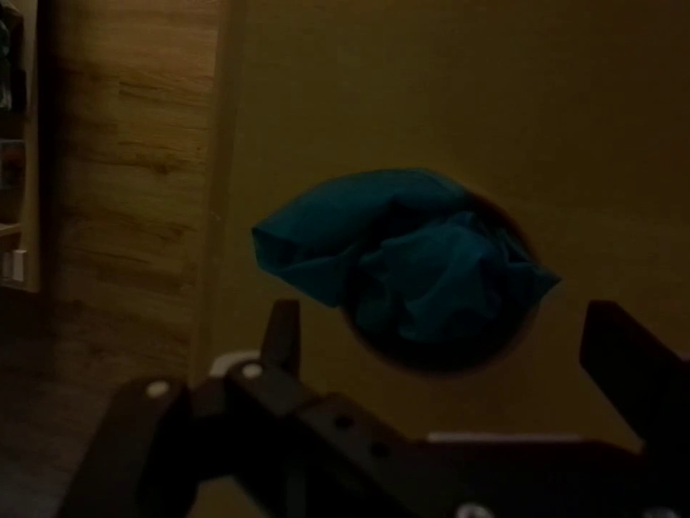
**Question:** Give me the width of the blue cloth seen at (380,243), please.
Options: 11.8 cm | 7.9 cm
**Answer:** 11.8 cm

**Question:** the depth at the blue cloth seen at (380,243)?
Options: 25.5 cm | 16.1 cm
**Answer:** 25.5 cm

